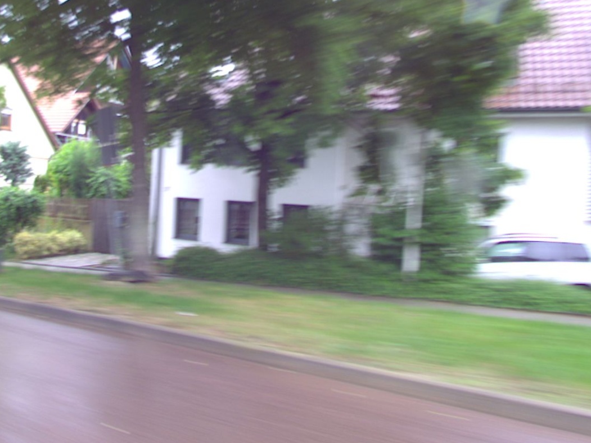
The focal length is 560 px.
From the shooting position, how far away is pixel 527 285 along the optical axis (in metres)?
10.8

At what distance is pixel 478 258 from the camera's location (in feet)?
36.7

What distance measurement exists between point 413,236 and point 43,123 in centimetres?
2429

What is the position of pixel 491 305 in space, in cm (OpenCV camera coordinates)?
(330, 140, 1050)

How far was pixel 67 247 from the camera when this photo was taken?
63.1 ft

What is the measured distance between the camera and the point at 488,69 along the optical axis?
974 cm

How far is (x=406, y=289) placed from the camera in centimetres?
1132

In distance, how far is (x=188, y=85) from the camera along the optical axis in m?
12.8

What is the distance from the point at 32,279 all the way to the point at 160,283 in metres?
2.25

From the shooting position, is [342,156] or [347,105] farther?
[342,156]

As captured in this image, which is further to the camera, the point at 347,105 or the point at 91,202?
the point at 91,202

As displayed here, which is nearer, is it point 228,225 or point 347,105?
point 347,105

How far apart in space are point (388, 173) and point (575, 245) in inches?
157

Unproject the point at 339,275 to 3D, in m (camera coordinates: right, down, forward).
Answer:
(0.86, 1.08, 11.97)

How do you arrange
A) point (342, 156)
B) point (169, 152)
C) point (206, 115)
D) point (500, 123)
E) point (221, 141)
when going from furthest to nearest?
point (169, 152)
point (342, 156)
point (221, 141)
point (206, 115)
point (500, 123)

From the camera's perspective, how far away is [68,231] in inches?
797

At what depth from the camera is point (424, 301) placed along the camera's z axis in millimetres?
10912

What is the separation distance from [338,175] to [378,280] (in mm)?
6383

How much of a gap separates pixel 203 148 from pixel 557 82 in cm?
956

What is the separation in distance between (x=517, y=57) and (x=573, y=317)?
410cm

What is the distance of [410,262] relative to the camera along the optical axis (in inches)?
463

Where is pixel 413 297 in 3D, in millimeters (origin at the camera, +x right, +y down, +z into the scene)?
(2140, 1359, 11097)

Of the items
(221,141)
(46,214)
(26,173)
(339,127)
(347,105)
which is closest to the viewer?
(347,105)
